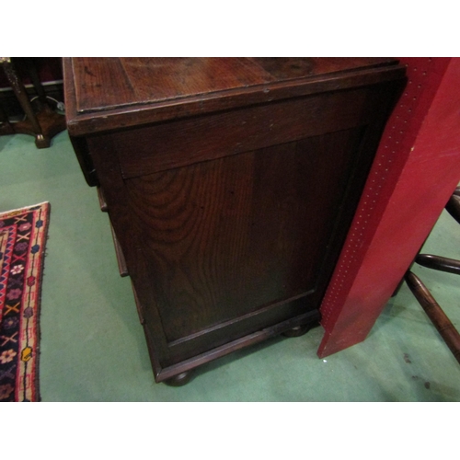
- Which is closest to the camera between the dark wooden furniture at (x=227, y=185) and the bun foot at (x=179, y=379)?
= dark wooden furniture
